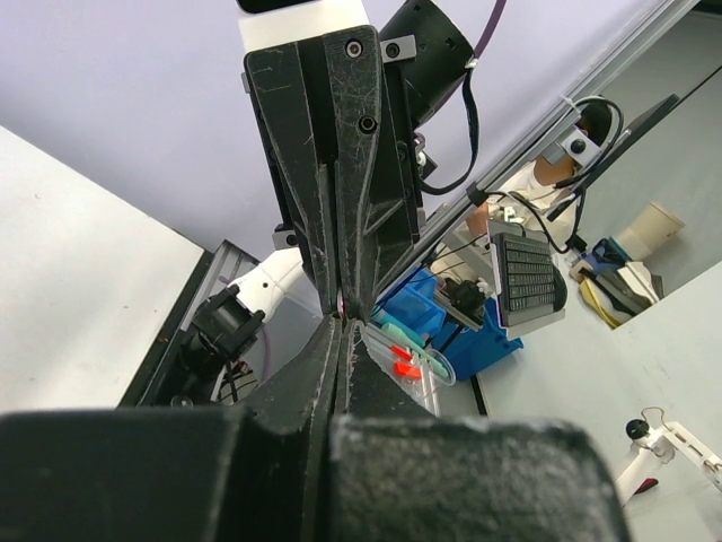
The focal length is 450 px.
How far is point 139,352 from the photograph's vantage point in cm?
59.7

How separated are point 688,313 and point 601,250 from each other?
31.30 inches

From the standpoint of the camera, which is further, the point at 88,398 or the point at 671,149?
the point at 671,149

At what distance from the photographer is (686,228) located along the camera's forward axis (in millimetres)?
2644

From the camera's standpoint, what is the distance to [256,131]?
2.475ft

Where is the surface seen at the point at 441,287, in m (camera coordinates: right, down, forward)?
(0.286, 0.039, 1.532)

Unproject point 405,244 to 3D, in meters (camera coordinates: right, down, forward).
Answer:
(0.023, -0.015, 0.214)

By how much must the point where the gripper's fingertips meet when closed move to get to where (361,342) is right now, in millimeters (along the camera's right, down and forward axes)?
(6, 0, -32)

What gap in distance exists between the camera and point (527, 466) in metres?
0.03

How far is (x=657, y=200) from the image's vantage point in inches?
114.85

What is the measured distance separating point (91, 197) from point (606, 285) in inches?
103.54

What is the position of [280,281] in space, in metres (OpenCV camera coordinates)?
(-0.101, 0.007, 0.576)

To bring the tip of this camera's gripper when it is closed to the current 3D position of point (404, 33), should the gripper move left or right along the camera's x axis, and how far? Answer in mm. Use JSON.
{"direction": "right", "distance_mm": 31}

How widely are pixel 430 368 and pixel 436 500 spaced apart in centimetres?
107.1

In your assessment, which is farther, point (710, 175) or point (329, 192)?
point (710, 175)

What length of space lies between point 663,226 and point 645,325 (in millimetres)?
727

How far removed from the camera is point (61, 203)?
67.4 cm

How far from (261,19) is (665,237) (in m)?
3.07

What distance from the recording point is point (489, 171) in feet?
2.51

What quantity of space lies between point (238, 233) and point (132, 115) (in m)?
0.27

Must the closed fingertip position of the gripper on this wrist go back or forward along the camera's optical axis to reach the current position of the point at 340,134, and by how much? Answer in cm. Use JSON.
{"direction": "forward", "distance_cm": 2.6}

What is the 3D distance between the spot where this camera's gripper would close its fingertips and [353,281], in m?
0.02

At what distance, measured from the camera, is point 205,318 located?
1.836ft

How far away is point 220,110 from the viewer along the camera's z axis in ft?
2.41

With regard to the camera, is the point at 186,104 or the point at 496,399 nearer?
the point at 186,104

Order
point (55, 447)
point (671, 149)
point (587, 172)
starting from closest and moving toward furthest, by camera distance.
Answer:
point (55, 447) → point (587, 172) → point (671, 149)

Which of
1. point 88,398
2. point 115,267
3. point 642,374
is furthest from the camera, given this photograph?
point 642,374
